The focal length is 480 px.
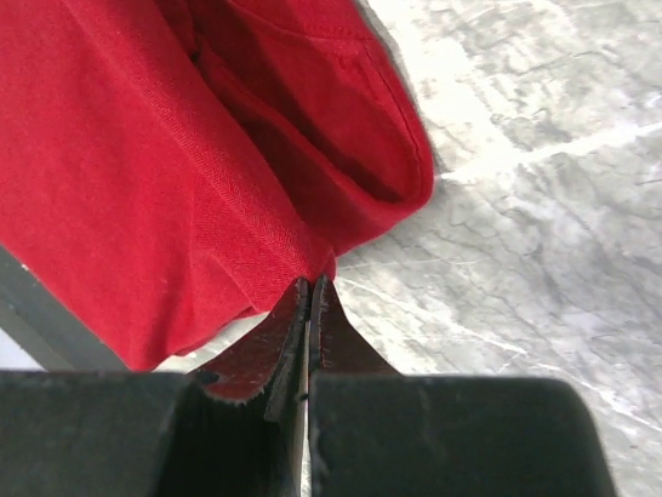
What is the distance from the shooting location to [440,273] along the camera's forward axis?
19.6cm

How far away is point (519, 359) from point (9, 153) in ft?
0.825

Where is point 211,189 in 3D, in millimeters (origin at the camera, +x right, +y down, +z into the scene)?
(-46, -23, 185)

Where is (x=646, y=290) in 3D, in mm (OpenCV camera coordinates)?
(109, 14, 164)

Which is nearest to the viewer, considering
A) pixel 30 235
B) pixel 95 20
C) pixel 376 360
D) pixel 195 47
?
pixel 376 360

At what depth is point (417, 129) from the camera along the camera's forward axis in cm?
16.4

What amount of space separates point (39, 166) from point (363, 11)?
0.550 ft

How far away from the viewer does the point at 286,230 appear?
0.159 m

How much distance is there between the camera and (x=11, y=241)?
0.825 ft

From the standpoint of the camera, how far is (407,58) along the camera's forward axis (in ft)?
0.511

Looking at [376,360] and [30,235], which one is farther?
[30,235]

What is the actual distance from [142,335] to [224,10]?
0.166 m

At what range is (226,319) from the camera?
0.221 m

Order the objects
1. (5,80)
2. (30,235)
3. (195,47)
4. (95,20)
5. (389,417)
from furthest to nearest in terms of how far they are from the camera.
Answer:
1. (30,235)
2. (5,80)
3. (195,47)
4. (95,20)
5. (389,417)

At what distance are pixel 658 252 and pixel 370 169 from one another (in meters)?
0.100

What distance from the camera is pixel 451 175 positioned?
17.1cm

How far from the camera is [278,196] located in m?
0.160

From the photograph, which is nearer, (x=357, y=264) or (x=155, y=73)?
(x=155, y=73)

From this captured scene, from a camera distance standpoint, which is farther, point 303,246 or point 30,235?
point 30,235

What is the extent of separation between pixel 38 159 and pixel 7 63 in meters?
0.043

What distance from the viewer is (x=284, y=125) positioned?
0.176m

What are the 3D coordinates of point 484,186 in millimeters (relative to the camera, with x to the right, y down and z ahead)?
(54, -22, 169)

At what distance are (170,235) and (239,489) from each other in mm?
174
